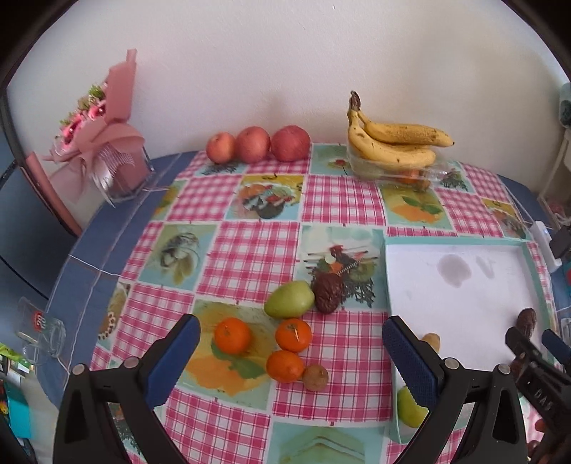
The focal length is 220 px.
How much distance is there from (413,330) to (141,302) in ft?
1.18

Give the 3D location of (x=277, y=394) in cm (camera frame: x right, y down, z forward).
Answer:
(-1.1, 14.5, 18.8)

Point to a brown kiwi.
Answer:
(316, 377)

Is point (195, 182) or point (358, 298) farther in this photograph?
point (195, 182)

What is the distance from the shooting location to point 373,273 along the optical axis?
0.26m

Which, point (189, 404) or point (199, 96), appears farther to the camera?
point (199, 96)

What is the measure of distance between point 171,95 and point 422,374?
2.089ft

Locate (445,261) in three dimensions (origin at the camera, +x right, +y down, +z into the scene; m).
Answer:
(0.214, 0.014, 0.244)

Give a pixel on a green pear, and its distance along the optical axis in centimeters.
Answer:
(290, 299), 21.5 centimeters

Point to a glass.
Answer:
(43, 328)

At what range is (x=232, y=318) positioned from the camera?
215mm

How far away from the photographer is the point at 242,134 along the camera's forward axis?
1.271ft

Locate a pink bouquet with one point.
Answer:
(96,143)

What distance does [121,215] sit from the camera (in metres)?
0.39

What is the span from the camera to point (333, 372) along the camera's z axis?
7.73 inches

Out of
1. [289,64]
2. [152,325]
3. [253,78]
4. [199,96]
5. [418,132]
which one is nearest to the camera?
[152,325]

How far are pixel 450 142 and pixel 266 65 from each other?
15.22 inches

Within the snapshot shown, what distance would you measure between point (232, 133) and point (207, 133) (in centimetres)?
7.2

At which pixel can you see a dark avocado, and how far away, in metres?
[328, 293], 0.222 metres

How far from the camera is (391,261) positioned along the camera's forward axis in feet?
0.84

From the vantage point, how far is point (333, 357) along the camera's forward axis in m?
0.20

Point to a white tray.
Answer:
[392, 286]

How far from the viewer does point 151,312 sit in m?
0.25
